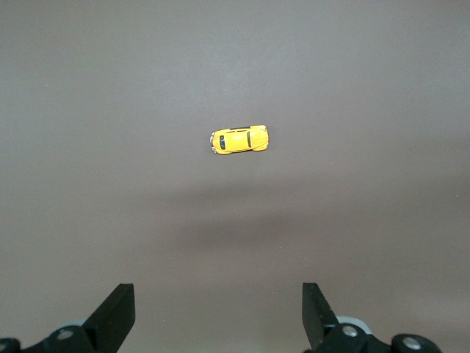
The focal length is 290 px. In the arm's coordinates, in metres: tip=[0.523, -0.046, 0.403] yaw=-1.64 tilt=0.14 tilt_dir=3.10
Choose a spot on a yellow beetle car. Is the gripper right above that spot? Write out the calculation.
Yellow beetle car: pixel (228, 141)
Going straight down, the gripper lands at: (231, 164)
Offset right in the picture ≈ -0.003 m
Offset up in the picture ≈ 0.047 m
Picture right, in the arm's axes = (cos(yaw), sin(yaw)) = (cos(-1.64), sin(-1.64)) = (-0.069, -0.998)
Picture up, in the arm's axes = (-sin(yaw), cos(yaw)) = (0.998, -0.069)
Move = offset right · picture right + offset up · picture up = -0.003 · (-0.069, -0.998) + 0.047 · (0.998, -0.069) = (0.047, 0.000) m
New position = tip + move = (0.523, -0.046) + (0.047, 0.000) = (0.570, -0.046) m
Distance to move = √(0.047² + 0.000²) = 0.047 m
Lined up (within 0.02 m)? 0.047 ≥ 0.02, so no
